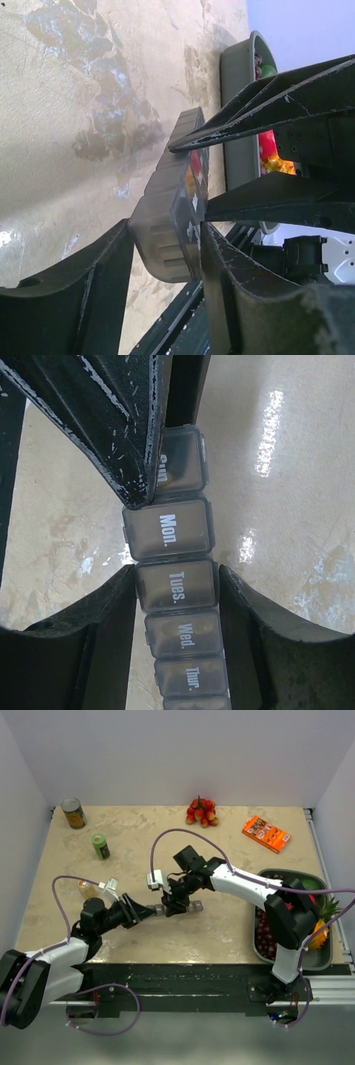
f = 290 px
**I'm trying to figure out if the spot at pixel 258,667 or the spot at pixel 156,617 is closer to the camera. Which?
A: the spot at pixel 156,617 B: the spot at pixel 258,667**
B

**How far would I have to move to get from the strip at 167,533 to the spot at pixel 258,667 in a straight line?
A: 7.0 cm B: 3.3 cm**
A

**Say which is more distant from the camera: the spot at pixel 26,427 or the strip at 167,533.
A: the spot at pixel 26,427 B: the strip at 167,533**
A

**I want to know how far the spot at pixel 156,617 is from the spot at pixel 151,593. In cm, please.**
1.3 cm.

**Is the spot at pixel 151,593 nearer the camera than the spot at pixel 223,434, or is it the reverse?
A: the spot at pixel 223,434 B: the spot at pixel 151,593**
B

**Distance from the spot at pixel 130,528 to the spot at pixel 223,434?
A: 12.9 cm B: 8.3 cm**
A

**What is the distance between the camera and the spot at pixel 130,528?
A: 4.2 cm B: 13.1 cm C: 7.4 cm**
B

